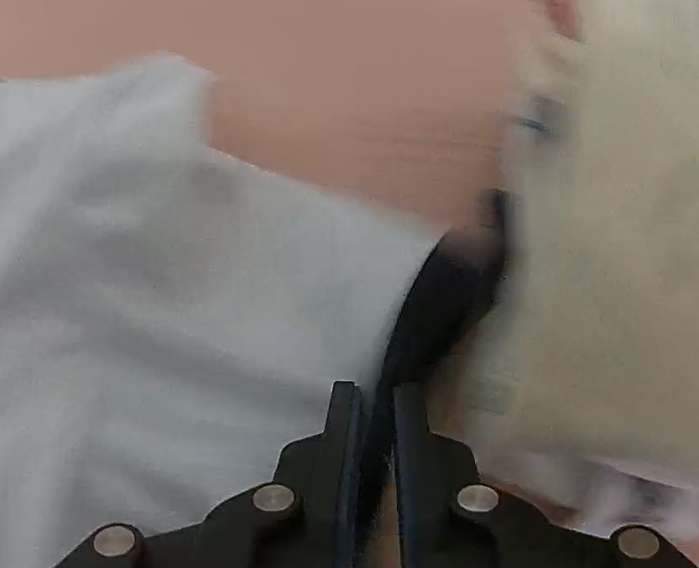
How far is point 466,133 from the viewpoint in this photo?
0.18m

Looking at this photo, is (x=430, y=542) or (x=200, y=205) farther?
(x=200, y=205)

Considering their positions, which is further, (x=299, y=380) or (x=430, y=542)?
(x=299, y=380)

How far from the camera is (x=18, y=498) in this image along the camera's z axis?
0.12 metres

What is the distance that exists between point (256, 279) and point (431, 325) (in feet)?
0.17

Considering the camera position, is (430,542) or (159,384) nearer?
(430,542)

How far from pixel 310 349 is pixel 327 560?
0.251 ft

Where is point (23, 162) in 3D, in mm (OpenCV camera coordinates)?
(-133, -47, 176)

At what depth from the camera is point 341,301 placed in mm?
147

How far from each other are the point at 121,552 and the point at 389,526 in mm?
68

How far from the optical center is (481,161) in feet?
0.58

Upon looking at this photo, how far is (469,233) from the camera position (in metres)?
0.16

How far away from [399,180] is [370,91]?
0.05 meters

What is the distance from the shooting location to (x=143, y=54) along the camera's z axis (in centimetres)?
21.6

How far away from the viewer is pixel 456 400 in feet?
0.44

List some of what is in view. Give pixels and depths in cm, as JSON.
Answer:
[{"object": "navy-trimmed sleeve", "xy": [435, 315], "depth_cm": 13.5}]

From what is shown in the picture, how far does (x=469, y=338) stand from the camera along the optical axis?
13.9 cm

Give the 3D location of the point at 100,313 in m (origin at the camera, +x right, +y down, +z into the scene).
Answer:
(-0.074, 0.009, 0.143)
